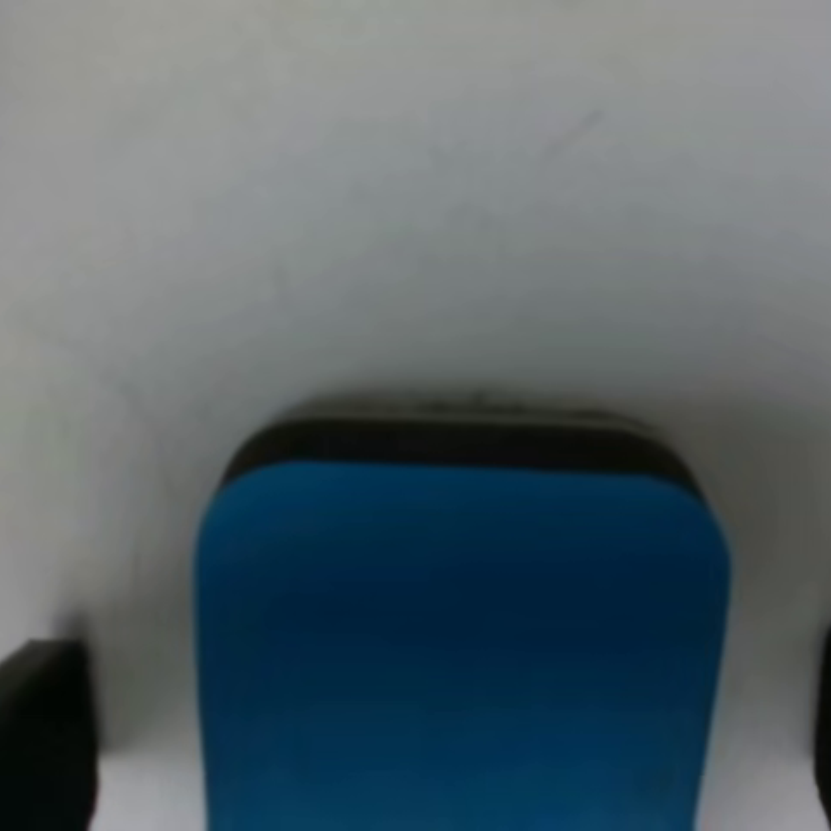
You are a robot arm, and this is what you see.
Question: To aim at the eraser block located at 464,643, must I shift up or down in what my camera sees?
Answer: up

